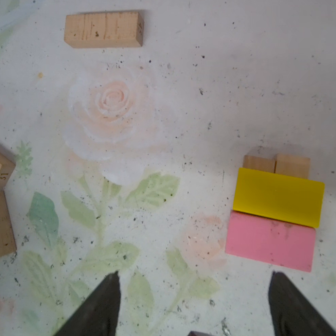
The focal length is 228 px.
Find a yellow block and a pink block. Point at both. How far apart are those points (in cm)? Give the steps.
Yellow block: pixel (277, 198), depth ≈ 16.4 cm
Pink block: pixel (270, 241), depth ≈ 16.3 cm
Gap across the image ≈ 2.8 cm
Depth gap = 16.4 − 16.3 = 0.1 cm
Distance = √(gap across the image² + depth gap²) = √(2.8² + 0.1²) = 2.8 cm
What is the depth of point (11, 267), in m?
0.229
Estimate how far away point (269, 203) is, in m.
0.165
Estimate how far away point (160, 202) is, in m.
0.208
